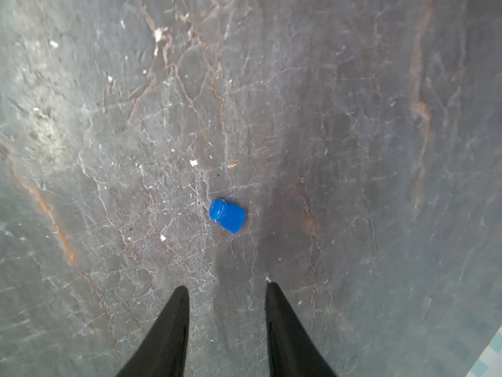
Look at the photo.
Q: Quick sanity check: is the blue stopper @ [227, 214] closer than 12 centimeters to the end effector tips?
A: Yes.
